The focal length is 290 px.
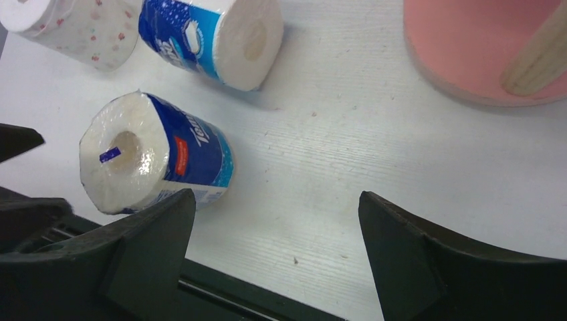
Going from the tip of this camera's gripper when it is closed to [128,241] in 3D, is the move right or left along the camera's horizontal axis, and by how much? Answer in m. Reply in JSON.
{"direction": "left", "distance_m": 0.041}

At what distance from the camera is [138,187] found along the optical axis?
23.9 cm

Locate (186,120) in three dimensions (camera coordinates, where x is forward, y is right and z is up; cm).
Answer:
(27.6, -9.0, 3.8)

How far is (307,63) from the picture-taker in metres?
0.327

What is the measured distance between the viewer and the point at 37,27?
0.327m

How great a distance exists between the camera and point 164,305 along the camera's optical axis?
0.110 meters

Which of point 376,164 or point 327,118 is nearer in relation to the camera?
point 376,164

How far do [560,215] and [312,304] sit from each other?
0.226 m

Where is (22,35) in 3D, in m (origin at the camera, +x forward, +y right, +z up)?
(0.338, -0.305, 0.147)

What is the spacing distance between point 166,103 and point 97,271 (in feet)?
0.716

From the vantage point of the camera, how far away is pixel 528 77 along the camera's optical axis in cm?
20.2

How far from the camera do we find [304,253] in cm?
29.9

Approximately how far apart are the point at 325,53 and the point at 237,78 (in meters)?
0.105

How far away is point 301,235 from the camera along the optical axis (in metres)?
0.302

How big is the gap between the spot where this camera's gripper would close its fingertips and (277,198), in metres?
0.169

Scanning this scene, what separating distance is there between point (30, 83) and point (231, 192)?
44.5 cm

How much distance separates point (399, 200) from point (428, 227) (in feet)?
0.632

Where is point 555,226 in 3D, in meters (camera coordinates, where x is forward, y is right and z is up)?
(0.233, 0.222, -0.054)

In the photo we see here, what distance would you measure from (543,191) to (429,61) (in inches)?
5.69

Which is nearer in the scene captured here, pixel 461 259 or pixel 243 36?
pixel 461 259

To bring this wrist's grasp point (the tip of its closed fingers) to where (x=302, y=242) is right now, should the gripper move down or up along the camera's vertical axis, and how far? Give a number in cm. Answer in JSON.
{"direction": "down", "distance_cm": 6.7}

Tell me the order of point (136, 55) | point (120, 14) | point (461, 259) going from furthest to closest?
point (136, 55) > point (120, 14) > point (461, 259)

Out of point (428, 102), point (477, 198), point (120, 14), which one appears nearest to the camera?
point (477, 198)

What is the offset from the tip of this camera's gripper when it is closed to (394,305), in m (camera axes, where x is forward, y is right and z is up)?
(-0.047, 0.043, -0.034)

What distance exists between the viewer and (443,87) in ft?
0.855

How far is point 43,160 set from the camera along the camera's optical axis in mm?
459

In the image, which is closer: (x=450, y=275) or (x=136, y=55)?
(x=450, y=275)
